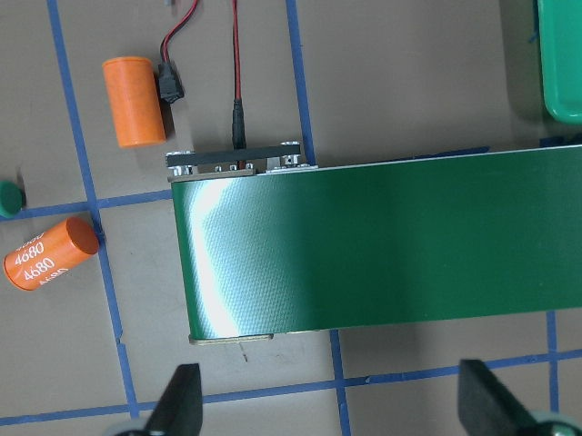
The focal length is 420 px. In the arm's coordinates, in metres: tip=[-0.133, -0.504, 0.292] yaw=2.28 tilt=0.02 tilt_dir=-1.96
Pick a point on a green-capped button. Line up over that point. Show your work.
Green-capped button: at (11, 195)
Where the gripper would land: (311, 259)
Error right in the picture ≈ -0.309 m
Error up in the picture ≈ 0.061 m
Picture right, in the arm's axes = (cos(yaw), sin(yaw)) = (cos(2.28), sin(2.28)) = (-0.651, 0.759)
Picture up, in the arm's axes = (-sin(yaw), cos(yaw)) = (-0.759, -0.651)
Move = error right × picture right + error up × picture up = -0.309 × (-0.651, 0.759) + 0.061 × (-0.759, -0.651) = (0.155, -0.274) m
New position = tip + move = (-0.133, -0.504) + (0.155, -0.274) = (0.022, -0.778) m
Distance to move = √(0.155² + (-0.274)²) = 0.315 m
Lined up before the move (within 0.02 m)? 0.315 ≥ 0.02, so no
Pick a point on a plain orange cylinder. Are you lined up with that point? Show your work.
Plain orange cylinder: at (130, 82)
Where the gripper would land: (311, 259)
Error right in the picture ≈ -0.167 m
Error up in the picture ≈ 0.166 m
Picture right, in the arm's axes = (cos(yaw), sin(yaw)) = (cos(2.28), sin(2.28)) = (-0.651, 0.759)
Picture up, in the arm's axes = (-sin(yaw), cos(yaw)) = (-0.759, -0.651)
Move = error right × picture right + error up × picture up = -0.167 × (-0.651, 0.759) + 0.166 × (-0.759, -0.651) = (-0.017, -0.235) m
New position = tip + move = (-0.133, -0.504) + (-0.017, -0.235) = (-0.150, -0.739) m
Distance to move = √((-0.017)² + (-0.235)²) = 0.236 m
Lined up (within 0.02 m)? 0.236 ≥ 0.02, so no
